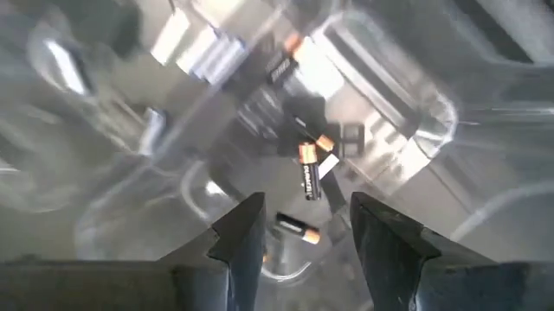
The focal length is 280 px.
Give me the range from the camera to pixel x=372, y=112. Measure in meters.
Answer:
That's 0.242m.
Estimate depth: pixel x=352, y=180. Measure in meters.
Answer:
Roughly 0.253m from the viewpoint.
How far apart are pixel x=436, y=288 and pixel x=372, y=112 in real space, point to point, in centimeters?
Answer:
Roughly 20.4cm in a straight line.
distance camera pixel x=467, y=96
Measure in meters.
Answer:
I'd say 0.232m.
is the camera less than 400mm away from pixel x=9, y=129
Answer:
yes
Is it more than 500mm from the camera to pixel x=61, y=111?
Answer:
no
